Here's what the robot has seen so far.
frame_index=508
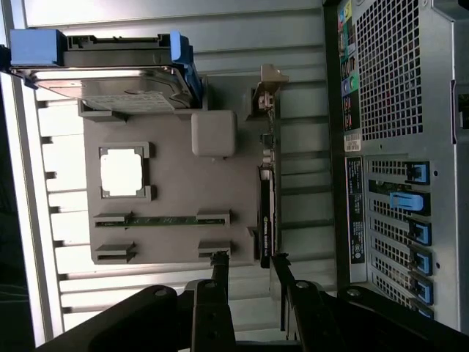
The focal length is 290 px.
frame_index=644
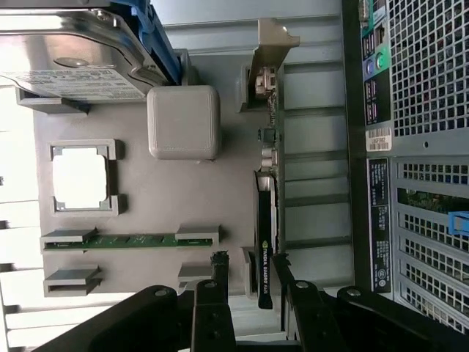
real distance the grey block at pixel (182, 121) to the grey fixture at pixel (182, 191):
14.8 cm.
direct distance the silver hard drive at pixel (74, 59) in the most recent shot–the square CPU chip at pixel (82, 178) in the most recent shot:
12.4 cm.
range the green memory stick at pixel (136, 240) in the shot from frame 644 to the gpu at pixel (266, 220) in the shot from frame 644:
12.0 cm.
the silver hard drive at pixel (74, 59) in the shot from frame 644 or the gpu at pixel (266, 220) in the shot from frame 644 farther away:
The gpu.
